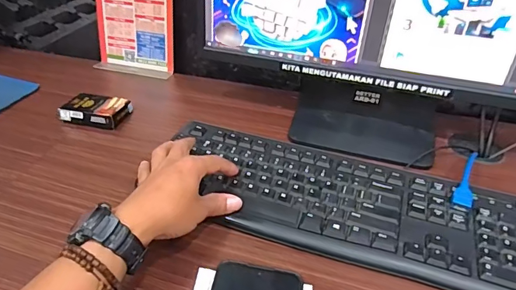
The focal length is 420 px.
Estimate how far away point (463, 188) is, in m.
0.46
